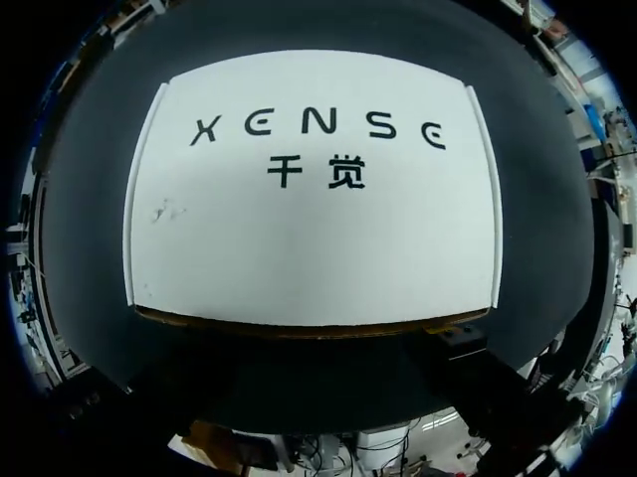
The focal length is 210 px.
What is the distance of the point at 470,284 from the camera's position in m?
0.090

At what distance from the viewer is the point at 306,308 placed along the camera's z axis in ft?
0.287

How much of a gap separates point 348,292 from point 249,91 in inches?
4.57

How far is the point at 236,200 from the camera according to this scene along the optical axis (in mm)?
86

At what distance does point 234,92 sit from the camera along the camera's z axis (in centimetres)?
8.5

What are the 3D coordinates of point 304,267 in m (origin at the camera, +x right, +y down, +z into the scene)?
(-0.010, 0.009, 0.088)

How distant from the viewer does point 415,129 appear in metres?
0.089

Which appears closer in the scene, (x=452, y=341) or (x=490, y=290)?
(x=452, y=341)

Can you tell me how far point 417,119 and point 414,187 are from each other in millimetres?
40

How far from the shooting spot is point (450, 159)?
8.9 cm

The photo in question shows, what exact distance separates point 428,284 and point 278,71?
14.0cm

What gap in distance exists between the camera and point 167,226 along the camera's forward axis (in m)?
0.084

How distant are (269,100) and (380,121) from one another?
0.058 meters

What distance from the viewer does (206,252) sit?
86 millimetres

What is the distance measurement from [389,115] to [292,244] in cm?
8.0

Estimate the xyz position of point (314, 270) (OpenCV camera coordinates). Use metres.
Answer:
(-0.006, 0.011, 0.088)

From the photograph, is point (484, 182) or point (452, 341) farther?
point (484, 182)

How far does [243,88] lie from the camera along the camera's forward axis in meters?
0.085

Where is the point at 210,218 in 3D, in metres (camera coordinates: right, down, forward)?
(-0.054, -0.013, 0.086)

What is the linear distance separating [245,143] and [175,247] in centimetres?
6.2
